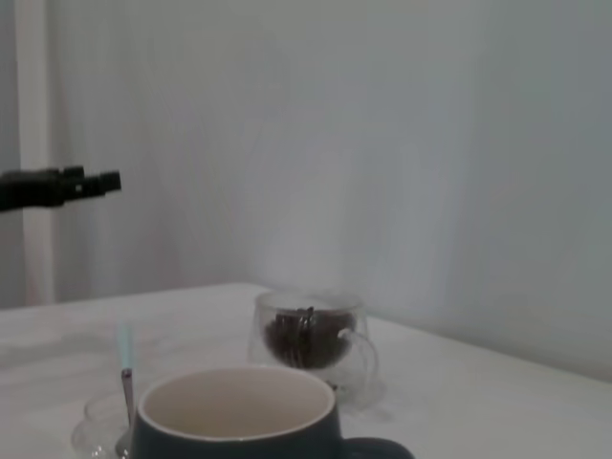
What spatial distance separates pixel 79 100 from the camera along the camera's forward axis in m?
1.286

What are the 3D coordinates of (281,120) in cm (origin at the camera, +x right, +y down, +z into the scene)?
(-4.3, -15.5, 81.1)

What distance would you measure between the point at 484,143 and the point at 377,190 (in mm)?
151

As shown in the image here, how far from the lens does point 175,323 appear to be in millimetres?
683

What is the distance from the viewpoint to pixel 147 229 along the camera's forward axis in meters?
1.125

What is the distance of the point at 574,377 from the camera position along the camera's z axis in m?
0.524

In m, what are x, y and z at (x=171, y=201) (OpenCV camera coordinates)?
(-0.255, -0.054, 1.051)

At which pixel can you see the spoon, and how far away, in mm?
[125, 367], 430 mm

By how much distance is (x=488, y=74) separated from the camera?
0.580 metres

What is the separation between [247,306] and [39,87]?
950mm

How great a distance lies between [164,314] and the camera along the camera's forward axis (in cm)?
73.1

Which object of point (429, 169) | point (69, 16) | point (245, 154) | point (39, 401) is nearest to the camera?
point (39, 401)

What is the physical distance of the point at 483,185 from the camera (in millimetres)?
596

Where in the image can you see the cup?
[234,431]

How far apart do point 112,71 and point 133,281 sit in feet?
1.391

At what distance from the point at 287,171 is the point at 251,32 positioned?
212 millimetres

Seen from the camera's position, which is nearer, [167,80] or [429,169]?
[429,169]

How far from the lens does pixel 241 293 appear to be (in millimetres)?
851

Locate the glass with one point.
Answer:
(311, 338)
